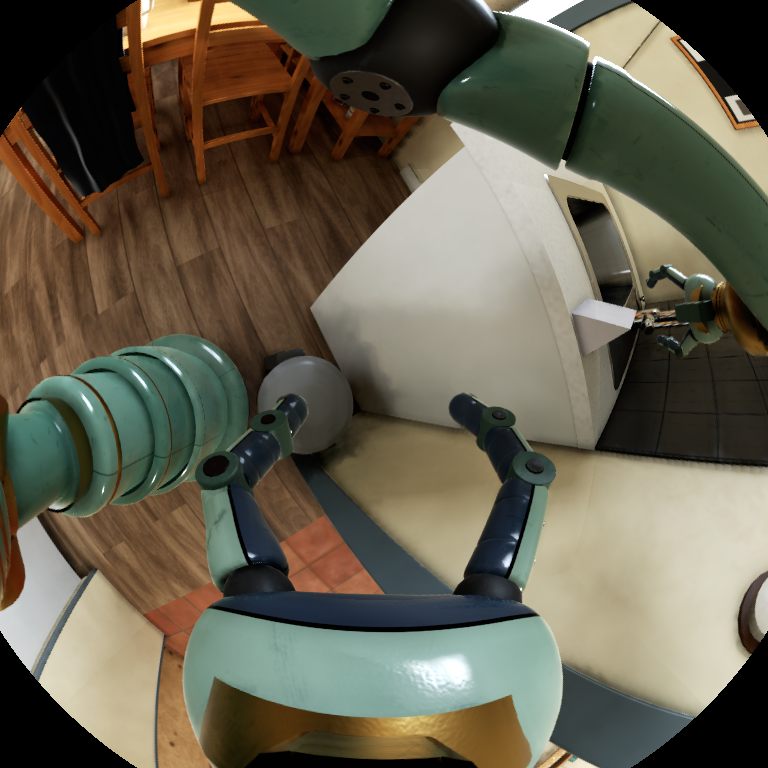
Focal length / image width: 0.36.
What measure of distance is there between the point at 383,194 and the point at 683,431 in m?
1.476

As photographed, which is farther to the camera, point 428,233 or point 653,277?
point 428,233

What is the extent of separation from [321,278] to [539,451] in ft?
3.238

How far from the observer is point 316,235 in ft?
3.378

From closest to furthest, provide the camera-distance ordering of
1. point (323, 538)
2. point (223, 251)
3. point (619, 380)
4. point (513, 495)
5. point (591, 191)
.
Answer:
point (513, 495) < point (619, 380) < point (591, 191) < point (223, 251) < point (323, 538)

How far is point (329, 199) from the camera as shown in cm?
105.1

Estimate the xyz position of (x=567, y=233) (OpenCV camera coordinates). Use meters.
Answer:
(0.269, -0.221, 0.299)

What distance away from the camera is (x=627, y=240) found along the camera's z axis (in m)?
0.593

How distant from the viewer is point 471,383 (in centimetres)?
49.5

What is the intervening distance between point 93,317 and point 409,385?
3.961 feet

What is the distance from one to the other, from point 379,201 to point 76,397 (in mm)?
1403

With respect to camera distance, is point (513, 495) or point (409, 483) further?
point (409, 483)

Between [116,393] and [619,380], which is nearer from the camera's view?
[116,393]

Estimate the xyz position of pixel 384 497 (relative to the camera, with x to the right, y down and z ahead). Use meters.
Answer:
(0.001, 0.213, 0.487)

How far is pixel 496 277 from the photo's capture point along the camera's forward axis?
338 mm

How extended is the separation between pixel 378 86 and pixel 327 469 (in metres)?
0.758

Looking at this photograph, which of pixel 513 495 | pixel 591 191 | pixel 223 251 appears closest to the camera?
pixel 513 495

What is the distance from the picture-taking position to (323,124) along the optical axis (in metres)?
1.014

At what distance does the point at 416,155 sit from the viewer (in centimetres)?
108.4

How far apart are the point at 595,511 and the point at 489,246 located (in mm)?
363

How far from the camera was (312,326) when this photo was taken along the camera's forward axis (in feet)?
3.379

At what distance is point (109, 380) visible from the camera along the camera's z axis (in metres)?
0.235

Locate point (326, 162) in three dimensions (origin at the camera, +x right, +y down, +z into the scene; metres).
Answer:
(-0.285, -1.099, 1.035)
